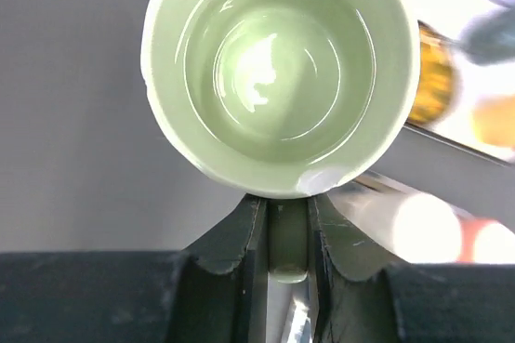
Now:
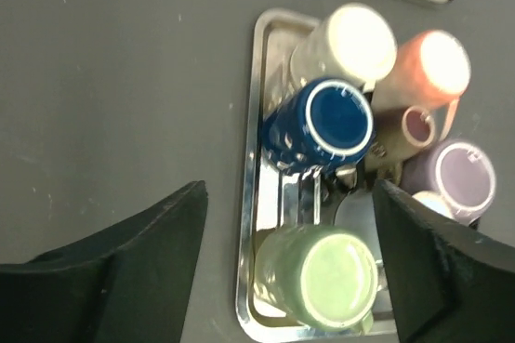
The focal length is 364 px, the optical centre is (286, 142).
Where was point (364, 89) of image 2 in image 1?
hidden
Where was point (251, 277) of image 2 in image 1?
out of view
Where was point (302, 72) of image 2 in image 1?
hidden
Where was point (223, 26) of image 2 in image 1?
hidden
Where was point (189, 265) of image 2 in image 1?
on the gripper
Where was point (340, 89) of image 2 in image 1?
hidden
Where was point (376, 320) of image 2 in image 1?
out of view
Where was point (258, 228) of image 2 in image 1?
out of view
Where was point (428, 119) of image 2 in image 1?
hidden
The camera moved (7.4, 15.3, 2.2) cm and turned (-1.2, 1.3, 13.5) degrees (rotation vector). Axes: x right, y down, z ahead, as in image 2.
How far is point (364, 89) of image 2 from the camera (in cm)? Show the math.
Same point in image 1: hidden, so can't triangulate
Depth by eye ~ 36.0 cm
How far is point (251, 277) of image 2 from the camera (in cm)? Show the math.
Same point in image 1: out of view, so can't triangulate
Depth by eye ~ 34.3 cm
